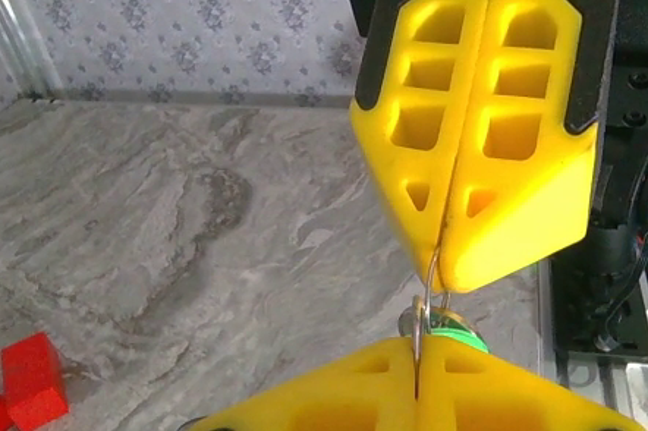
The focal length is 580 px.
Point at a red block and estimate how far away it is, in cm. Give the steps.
Position in the image: (35, 396)
Edges: (24, 340), (41, 425)
Size in pixels = sqrt((41 - 24)**2 + (425 - 340)**2) = 87 px
Physical size ~ 6.3 cm
Depth = focal length * physical size / size in pixels = 580 * 6.3 / 87 = 42.0 cm
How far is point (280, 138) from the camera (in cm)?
68.5
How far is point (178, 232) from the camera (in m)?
0.557
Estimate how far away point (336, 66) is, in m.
0.791
